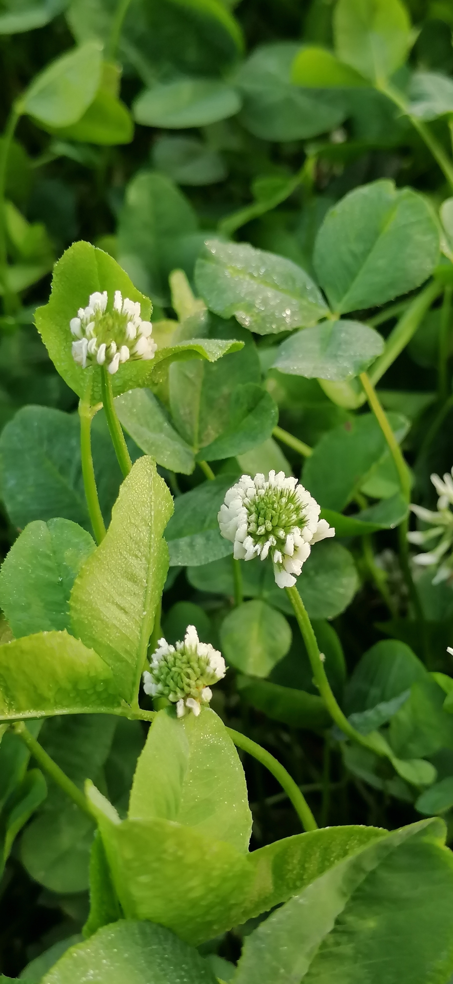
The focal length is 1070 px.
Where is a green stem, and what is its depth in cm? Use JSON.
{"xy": [405, 490], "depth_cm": 23.1}
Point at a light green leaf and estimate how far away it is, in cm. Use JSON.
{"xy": [222, 865], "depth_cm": 14.1}
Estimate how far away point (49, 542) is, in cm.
18.1
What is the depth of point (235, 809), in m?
0.156
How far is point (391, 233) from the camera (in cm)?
23.5
